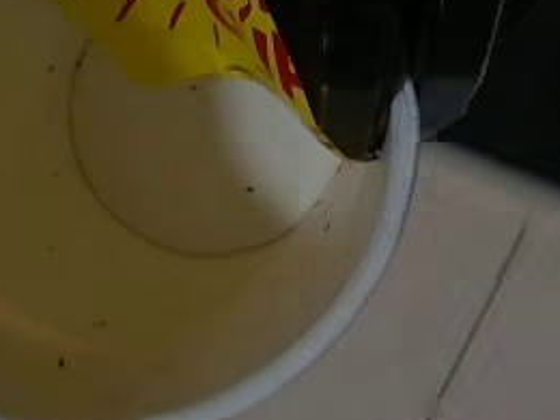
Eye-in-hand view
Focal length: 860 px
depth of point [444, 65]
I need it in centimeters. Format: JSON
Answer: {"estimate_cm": 8.1}
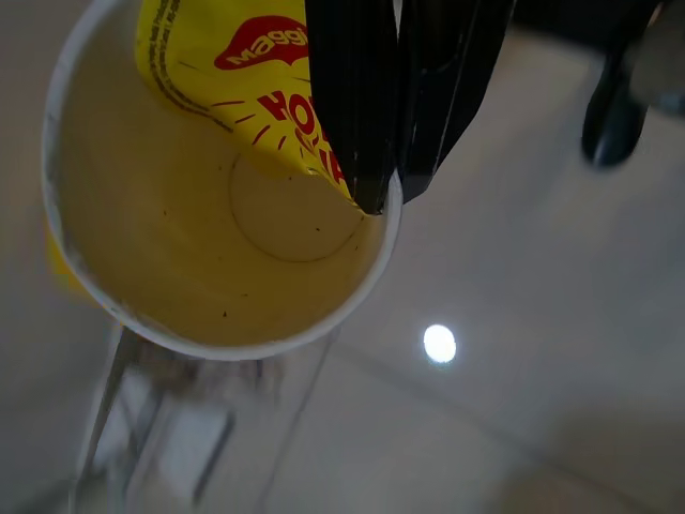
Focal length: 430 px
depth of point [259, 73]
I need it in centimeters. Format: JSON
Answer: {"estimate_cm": 11.6}
